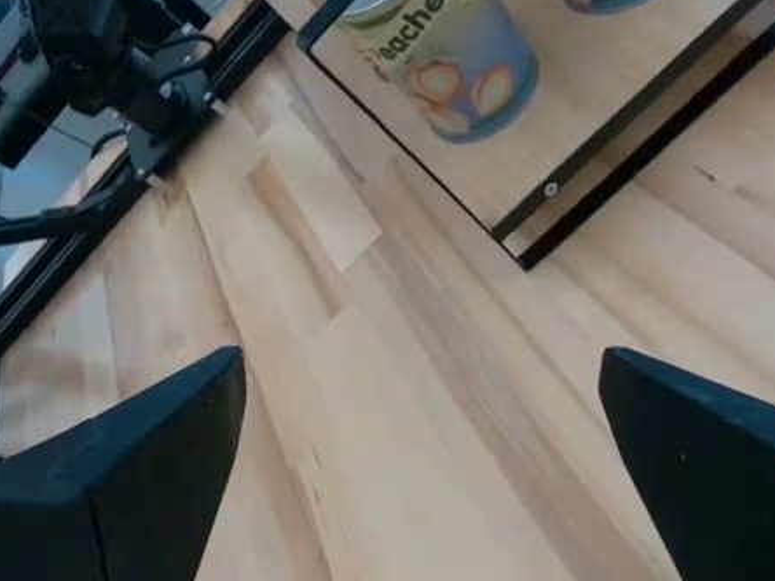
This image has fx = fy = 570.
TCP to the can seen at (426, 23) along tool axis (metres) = 0.169
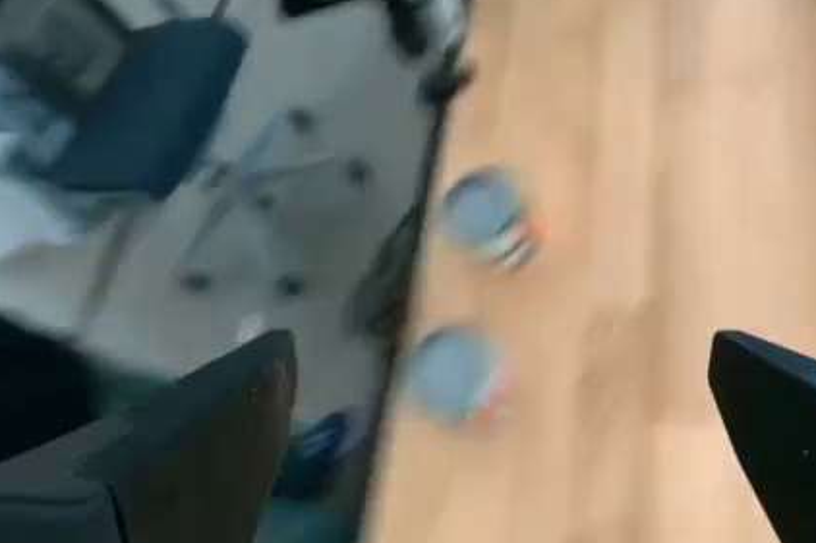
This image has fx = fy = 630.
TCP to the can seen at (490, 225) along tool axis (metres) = 0.347
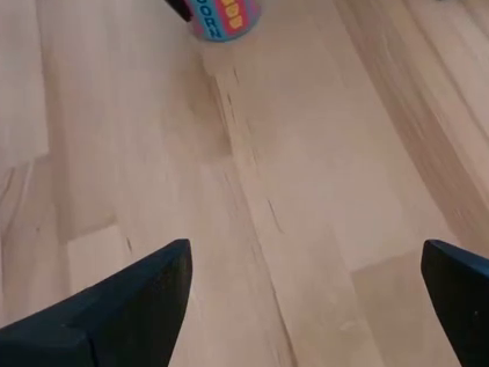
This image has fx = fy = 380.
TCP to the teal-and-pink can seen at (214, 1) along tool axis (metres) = 0.203
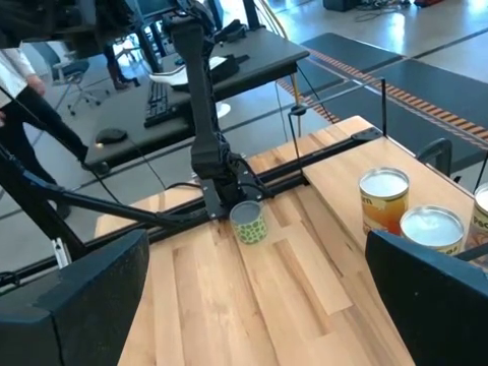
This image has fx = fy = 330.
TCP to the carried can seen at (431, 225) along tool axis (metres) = 0.264
